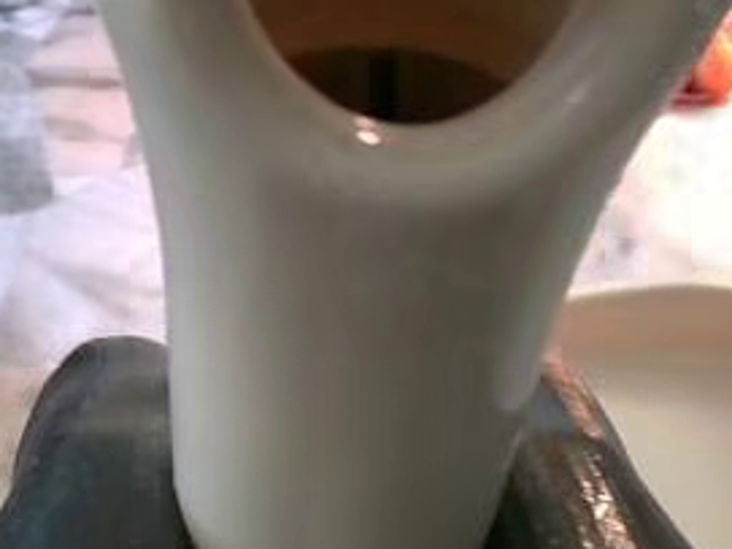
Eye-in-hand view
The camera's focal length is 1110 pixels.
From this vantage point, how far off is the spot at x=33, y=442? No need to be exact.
That's 8 cm.

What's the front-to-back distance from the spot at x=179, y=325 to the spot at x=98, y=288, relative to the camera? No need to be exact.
The spot at x=98, y=288 is farther by 130 cm.

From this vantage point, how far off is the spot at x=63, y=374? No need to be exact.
Depth: 9 cm.

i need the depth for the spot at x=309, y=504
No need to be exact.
Somewhere near 6 cm.

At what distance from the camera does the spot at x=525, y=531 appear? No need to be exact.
That's 7 cm.

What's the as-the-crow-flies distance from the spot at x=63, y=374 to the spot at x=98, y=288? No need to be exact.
roughly 131 cm

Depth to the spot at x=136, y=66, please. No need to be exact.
It's about 6 cm away.

